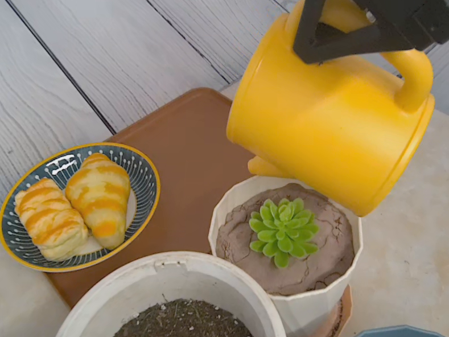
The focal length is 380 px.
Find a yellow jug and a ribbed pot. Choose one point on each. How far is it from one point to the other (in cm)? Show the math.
Yellow jug: at (326, 137), depth: about 24.4 cm
Ribbed pot: at (303, 321), depth: about 32.9 cm
Gap across the image: about 13.1 cm
Depth gap = 32.9 - 24.4 = 8.5 cm
Total distance = sqrt(gap across the image^2 + depth gap^2) = sqrt(13.1^2 + 8.5^2) = 15.6 cm
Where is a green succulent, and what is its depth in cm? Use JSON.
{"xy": [284, 231], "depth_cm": 33.1}
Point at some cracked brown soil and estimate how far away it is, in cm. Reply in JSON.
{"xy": [321, 261], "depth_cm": 33.4}
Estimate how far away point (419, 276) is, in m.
0.444
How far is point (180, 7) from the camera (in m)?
0.595
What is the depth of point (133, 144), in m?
0.572
